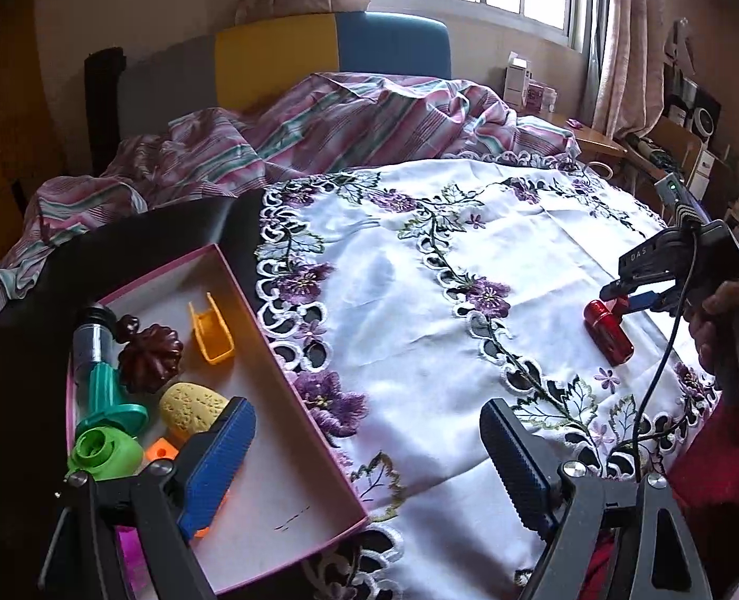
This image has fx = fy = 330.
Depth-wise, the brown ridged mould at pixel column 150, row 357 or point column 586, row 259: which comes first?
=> The brown ridged mould at pixel column 150, row 357.
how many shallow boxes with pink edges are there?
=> just one
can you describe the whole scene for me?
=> it's a bedroom with a striped quilt bunched up in front of a multicolored headboard. closer in, a white cloth with purple flowers is spread out next to an open box of colorful plastic bits. a hand on the right holds a gripper near a small red object, and another gripper's jaws show at the bottom.
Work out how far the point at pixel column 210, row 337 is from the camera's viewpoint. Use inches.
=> 9.6 in.
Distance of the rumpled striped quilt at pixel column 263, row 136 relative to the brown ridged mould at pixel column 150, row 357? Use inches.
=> 25.5 in.
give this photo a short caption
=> robot grippers over an embroidered cloth
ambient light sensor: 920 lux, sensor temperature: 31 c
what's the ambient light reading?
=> 920 lux
